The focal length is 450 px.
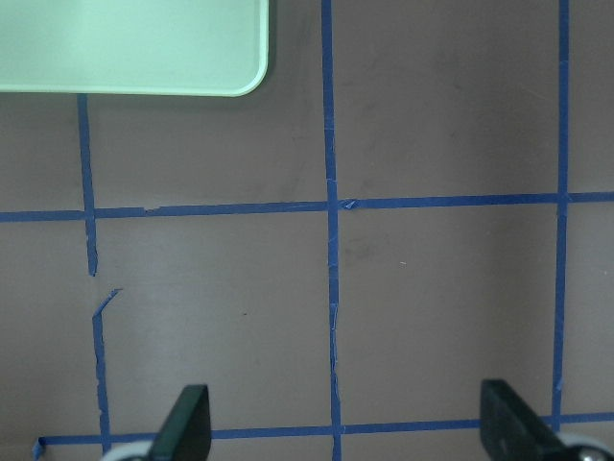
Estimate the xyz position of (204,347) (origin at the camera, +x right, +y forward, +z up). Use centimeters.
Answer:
(-10.8, 46.4, -12.0)

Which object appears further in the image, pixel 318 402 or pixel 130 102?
pixel 318 402

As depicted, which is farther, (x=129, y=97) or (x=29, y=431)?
(x=29, y=431)

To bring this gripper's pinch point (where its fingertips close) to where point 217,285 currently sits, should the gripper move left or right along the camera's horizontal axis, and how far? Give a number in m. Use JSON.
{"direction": "left", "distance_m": 0.106}

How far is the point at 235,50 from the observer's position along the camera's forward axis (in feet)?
1.417

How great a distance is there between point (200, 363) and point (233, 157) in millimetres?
217

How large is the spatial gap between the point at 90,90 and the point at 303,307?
297mm

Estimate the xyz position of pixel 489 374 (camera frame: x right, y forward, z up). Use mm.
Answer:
(194, 475, -152)

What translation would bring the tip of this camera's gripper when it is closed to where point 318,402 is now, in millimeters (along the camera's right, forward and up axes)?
(-1, 313, -124)

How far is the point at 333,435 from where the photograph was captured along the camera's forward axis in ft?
1.569

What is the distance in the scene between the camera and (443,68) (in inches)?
17.32

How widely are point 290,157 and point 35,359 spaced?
13.29 inches

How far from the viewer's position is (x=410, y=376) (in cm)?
47.3

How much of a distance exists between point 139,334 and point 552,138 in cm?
46.7

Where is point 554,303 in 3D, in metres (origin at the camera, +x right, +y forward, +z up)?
(0.259, 0.469, -0.076)

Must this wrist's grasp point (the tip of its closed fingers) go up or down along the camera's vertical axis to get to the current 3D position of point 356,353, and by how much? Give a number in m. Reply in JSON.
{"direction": "down", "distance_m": 0.070}

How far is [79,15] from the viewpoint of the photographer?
42.4cm

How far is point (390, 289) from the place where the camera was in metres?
0.463

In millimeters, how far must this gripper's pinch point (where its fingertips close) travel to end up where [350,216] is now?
304

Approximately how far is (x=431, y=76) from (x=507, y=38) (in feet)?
0.272

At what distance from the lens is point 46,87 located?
42.3 centimetres

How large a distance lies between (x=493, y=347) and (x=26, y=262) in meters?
0.491

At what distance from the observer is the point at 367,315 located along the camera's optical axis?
465 mm

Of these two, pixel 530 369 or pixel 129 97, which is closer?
pixel 129 97

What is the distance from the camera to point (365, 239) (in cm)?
45.6
